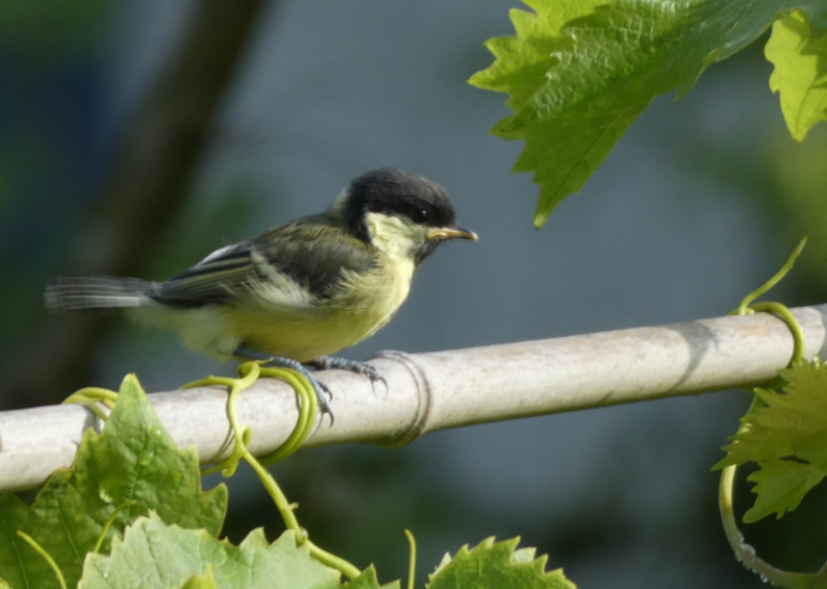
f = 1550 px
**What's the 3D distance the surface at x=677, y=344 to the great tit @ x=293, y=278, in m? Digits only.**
0.162

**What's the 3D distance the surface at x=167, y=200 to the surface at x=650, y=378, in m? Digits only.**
0.283

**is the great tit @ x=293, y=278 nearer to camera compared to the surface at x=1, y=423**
nope

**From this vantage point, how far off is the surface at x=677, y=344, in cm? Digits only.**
29.0

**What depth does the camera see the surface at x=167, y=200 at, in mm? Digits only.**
536

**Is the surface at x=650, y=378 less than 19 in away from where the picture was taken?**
yep

